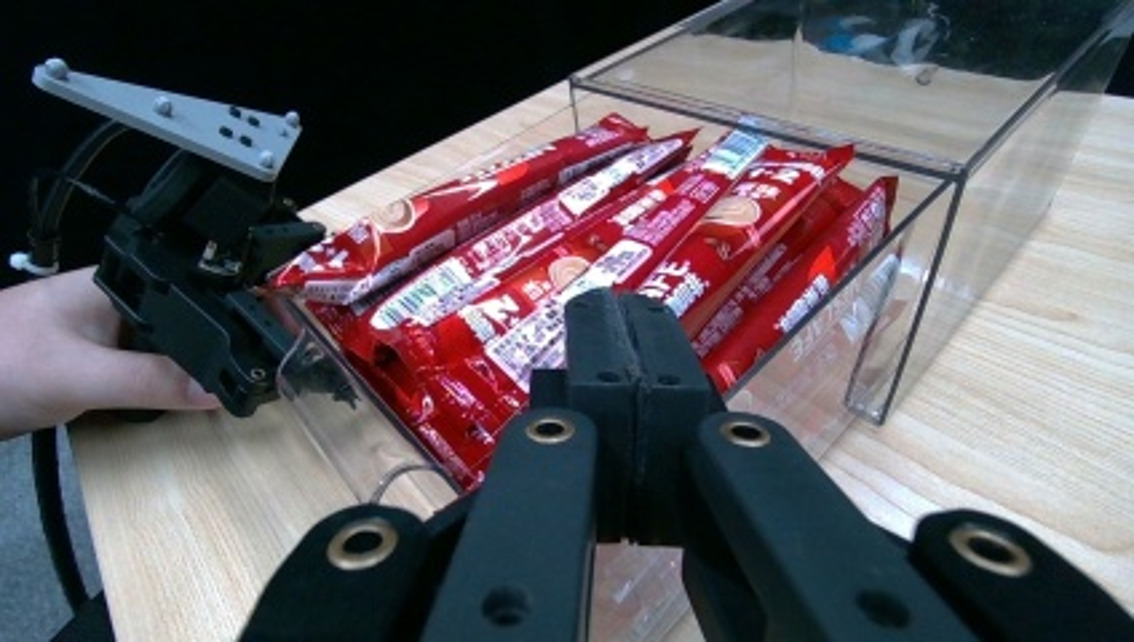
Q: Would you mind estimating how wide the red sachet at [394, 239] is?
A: around 19 millimeters
